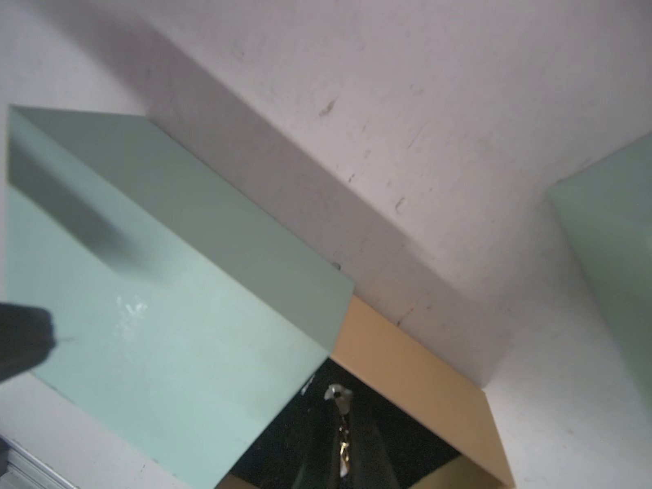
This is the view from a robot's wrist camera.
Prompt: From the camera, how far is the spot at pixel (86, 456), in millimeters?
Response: ~190 mm.

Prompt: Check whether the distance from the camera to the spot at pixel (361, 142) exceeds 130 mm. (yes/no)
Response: No.

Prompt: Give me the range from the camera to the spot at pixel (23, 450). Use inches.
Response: ~8.3 in.

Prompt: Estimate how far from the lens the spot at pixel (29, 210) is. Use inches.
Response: ~2.7 in.

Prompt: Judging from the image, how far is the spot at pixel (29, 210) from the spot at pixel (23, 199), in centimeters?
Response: ~0.3 cm.

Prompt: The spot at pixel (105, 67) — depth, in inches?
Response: ~3.5 in.

